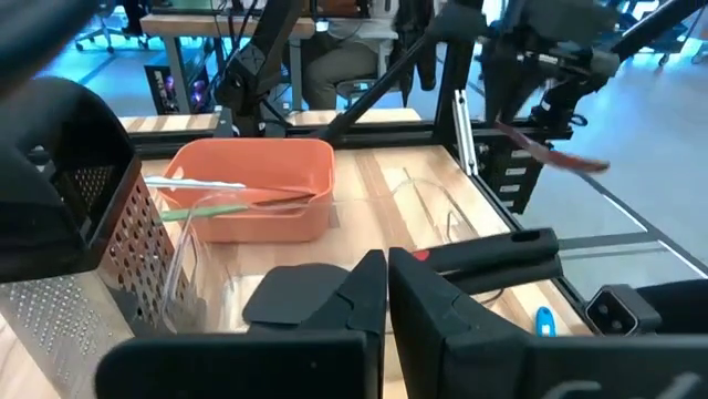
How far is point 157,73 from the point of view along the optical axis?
225.5 cm

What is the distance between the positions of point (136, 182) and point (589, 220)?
2.142 metres

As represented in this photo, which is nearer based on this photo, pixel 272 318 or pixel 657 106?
pixel 272 318

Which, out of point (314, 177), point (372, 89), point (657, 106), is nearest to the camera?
point (314, 177)

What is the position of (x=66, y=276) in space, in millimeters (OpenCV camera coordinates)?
(-151, 38, 185)

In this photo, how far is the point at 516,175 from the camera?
0.748 meters

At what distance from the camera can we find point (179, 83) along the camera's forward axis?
1.794 metres

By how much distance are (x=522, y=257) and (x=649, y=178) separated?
263.8cm

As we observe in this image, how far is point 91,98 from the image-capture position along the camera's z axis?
0.714ft

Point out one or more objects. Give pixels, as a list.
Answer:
- orange tray (257, 183)

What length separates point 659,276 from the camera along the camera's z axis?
1572 mm

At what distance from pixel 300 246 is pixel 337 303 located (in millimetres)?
387

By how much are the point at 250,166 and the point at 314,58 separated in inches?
65.93

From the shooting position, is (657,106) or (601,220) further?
(657,106)

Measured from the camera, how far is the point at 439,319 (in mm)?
64

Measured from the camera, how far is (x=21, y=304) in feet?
0.615

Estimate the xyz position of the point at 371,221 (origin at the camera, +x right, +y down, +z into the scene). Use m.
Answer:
(0.020, 0.025, 0.496)

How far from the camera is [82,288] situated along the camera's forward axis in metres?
0.191
